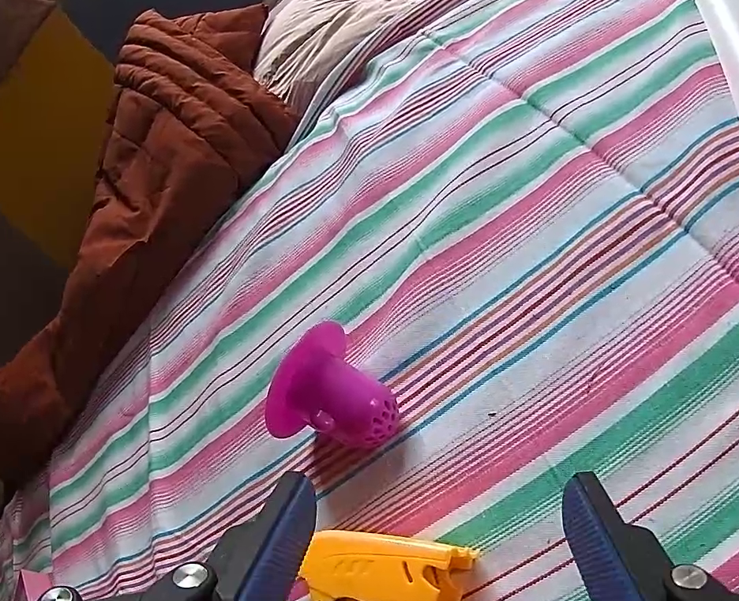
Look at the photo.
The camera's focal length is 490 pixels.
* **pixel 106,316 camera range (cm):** 38.2
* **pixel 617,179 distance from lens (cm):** 19.6
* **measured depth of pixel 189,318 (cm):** 35.2
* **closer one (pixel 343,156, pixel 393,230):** pixel 393,230
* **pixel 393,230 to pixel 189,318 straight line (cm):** 18.0
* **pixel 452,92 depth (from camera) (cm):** 30.3
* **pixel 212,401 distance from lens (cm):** 28.7
